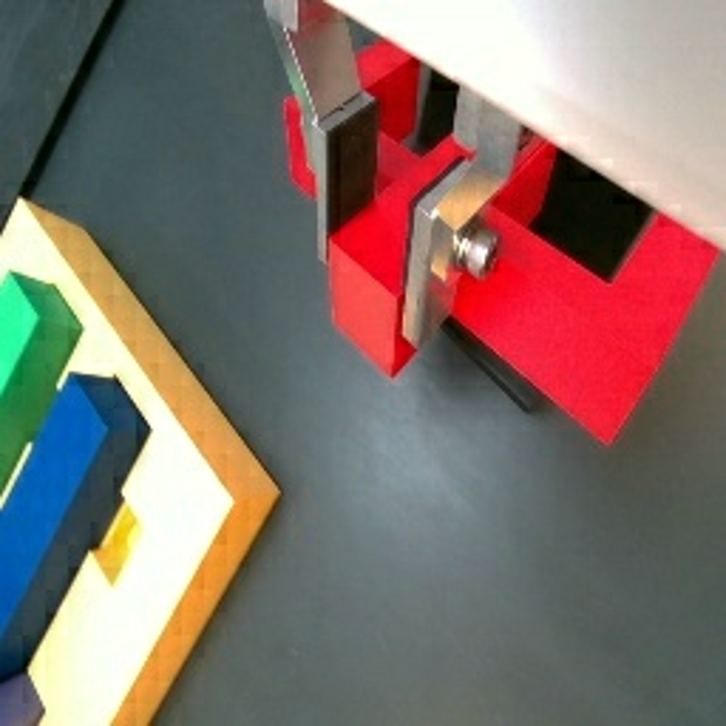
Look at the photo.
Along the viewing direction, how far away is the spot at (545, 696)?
0.217 m
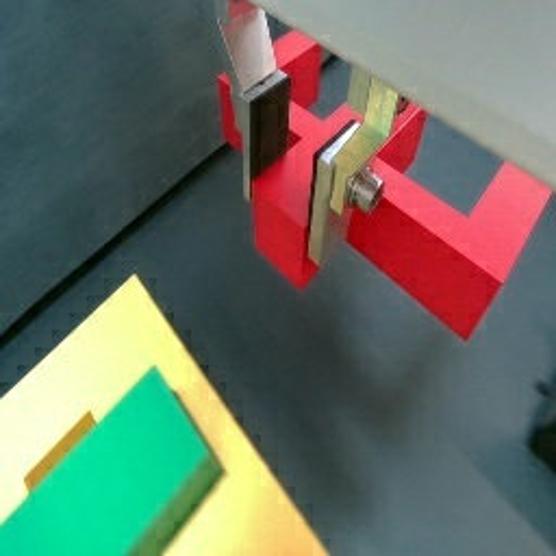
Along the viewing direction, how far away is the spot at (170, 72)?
0.274 m
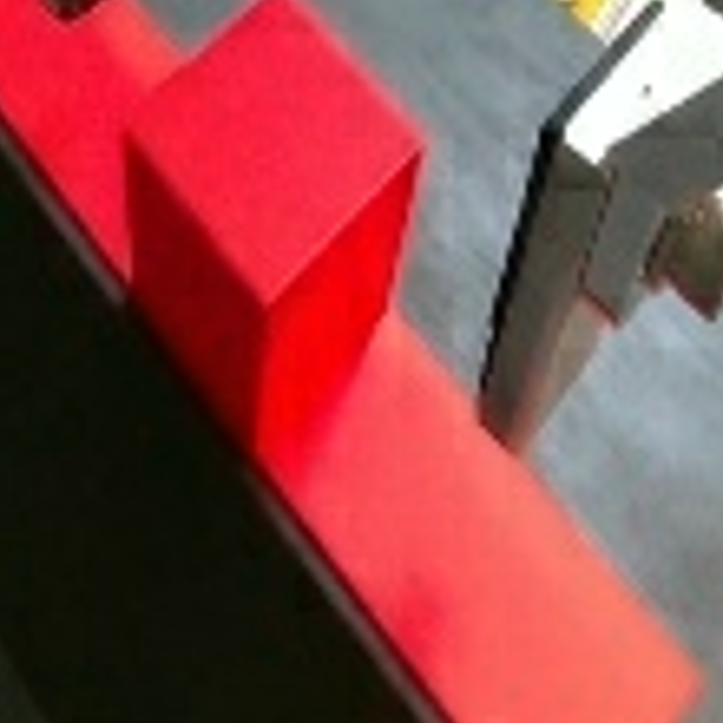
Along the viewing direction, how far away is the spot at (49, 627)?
0.165 m
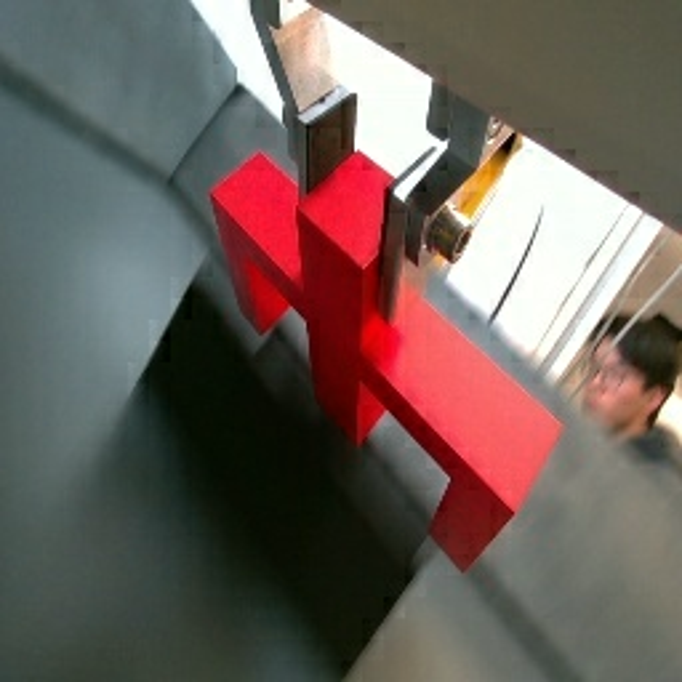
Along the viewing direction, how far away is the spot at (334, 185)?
0.138 m
